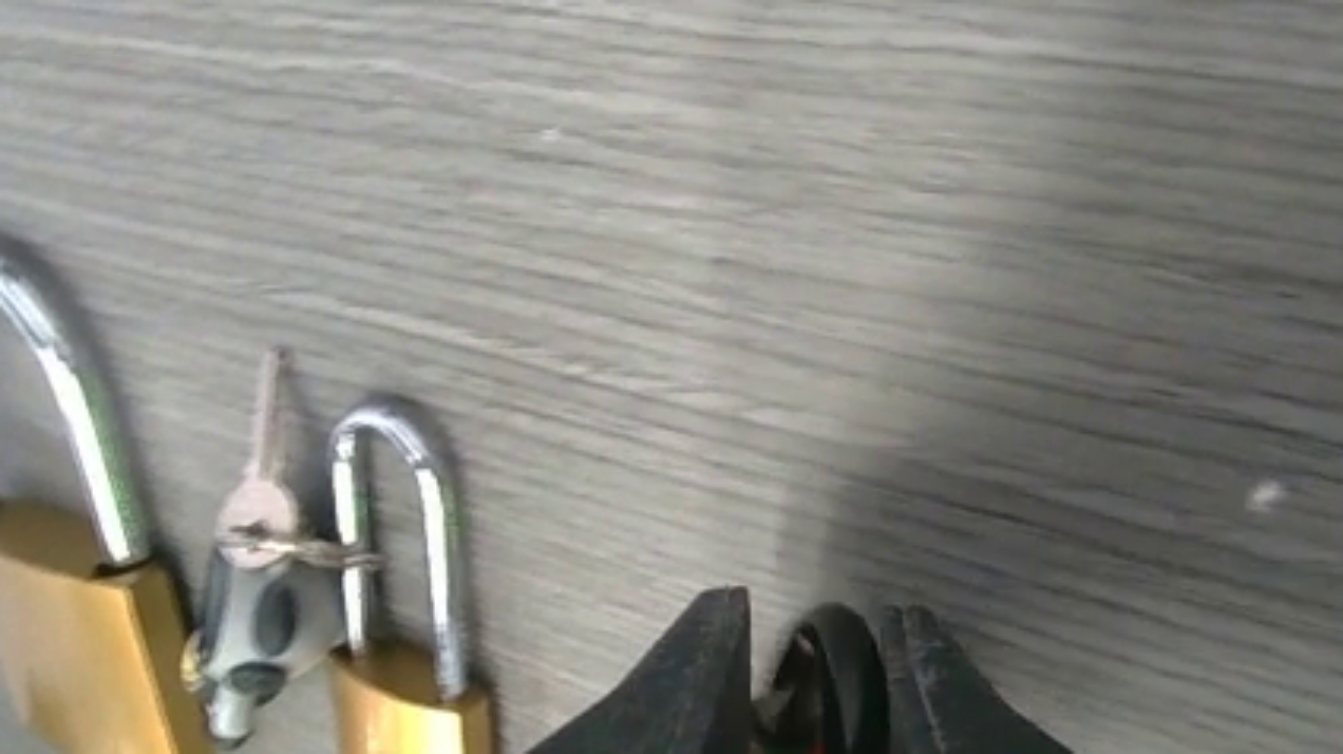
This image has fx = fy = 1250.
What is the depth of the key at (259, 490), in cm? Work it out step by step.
Physical span ≈ 2.9 cm
Edge pixels: (259, 384), (259, 568)
Span in the image = 568 - 384 = 184 px
Distance = focal length · physical span / span in the image = 1250 · 2.9 / 184 = 19.7 cm
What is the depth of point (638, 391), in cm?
16.0
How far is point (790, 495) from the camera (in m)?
0.154
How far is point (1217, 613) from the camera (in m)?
0.131
